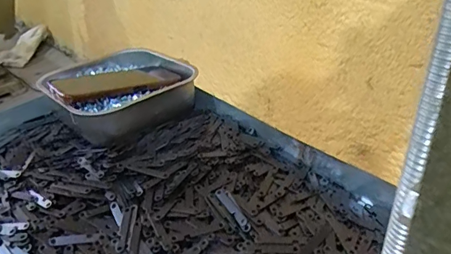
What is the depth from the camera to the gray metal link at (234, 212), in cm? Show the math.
Edges: (218, 189), (250, 230)
Real size across the view ≈ 5.1 cm
Size in pixels = √((250 - 218)² + (230 - 189)²) = 52 px
Focal length ≈ 430 px
Distance from the camera = focal length · real size / size in pixels = 430 · 5.1 / 52 = 42.2 cm
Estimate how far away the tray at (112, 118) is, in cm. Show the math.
Edges: (57, 112), (198, 70)
Real size across the view ≈ 20.1 cm
Size in pixels = √((198 - 57)² + (112 - 70)²) = 147 px
Distance from the camera = focal length · real size / size in pixels = 430 · 20.1 / 147 = 58.8 cm
